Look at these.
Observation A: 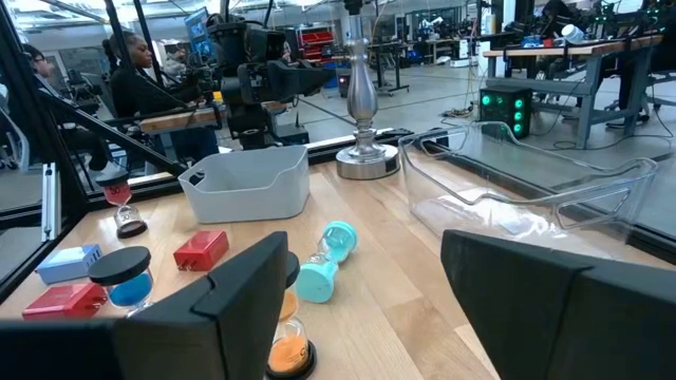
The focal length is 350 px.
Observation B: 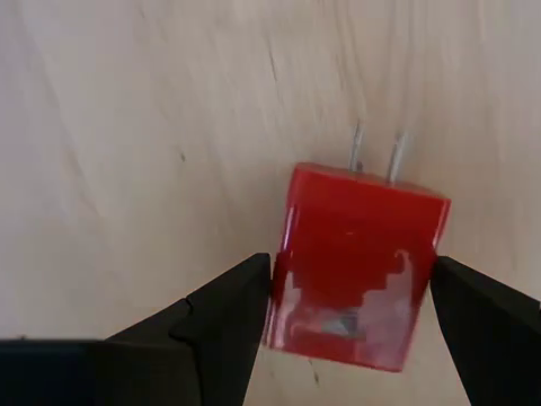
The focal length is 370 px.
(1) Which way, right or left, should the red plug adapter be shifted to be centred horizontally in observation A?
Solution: Right
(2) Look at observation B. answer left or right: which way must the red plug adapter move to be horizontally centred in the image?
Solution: Left
